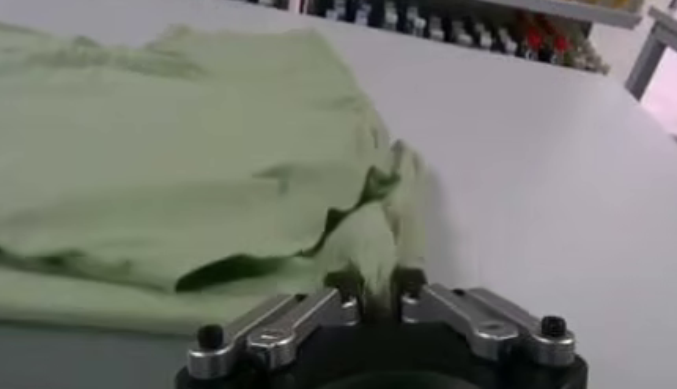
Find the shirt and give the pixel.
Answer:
[377,244]

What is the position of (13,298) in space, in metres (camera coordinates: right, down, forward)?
(-0.133, 0.043, 0.225)

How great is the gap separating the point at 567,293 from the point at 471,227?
0.239 ft

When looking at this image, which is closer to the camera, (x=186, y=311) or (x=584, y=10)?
(x=186, y=311)

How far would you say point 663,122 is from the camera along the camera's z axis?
7.178 feet

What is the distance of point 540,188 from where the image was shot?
397mm

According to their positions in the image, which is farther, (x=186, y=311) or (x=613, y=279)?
(x=613, y=279)

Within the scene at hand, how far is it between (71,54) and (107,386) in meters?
0.310

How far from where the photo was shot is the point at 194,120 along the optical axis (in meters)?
0.384

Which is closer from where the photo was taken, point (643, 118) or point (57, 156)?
point (57, 156)

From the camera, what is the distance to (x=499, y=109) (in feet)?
1.683

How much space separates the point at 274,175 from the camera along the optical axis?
31.0cm

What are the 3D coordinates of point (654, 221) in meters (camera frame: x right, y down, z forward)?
(0.243, 0.021, 0.381)

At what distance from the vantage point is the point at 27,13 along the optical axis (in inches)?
20.33

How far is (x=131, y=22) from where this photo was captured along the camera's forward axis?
542 mm

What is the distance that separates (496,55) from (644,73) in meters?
0.855

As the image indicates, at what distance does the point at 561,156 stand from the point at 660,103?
2093mm

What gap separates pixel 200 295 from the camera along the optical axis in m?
0.245
